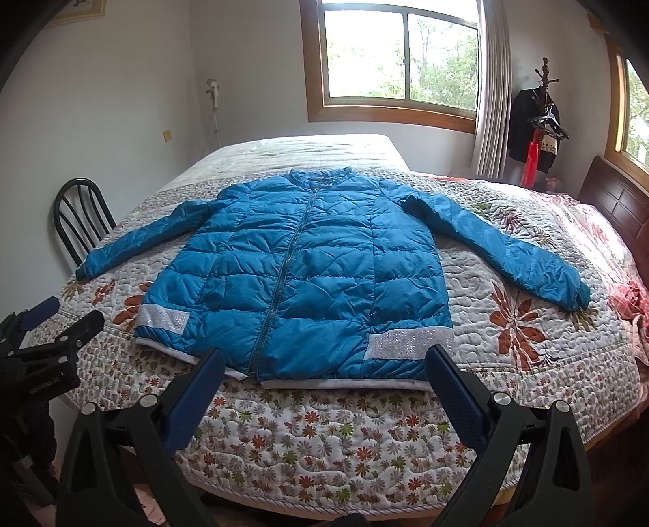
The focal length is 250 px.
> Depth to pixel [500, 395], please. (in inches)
2.5 in
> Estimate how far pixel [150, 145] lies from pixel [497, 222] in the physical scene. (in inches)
76.9 in
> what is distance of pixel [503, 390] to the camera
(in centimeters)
21.7 cm
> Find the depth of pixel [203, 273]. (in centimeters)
36.8 cm
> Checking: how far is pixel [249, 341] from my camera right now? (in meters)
0.269 m
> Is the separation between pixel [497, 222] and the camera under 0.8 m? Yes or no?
Yes
